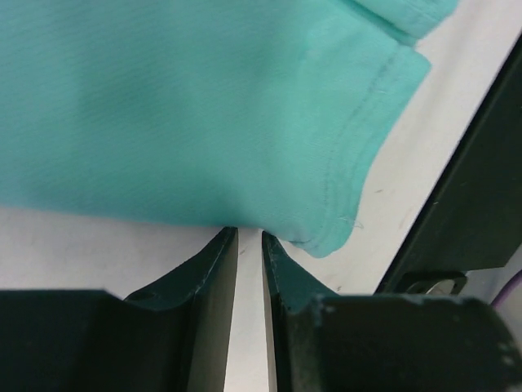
1. how far is the hand from the teal cloth at (182,112) at the finger tips
[centimeters]
Around 6.3 centimetres.
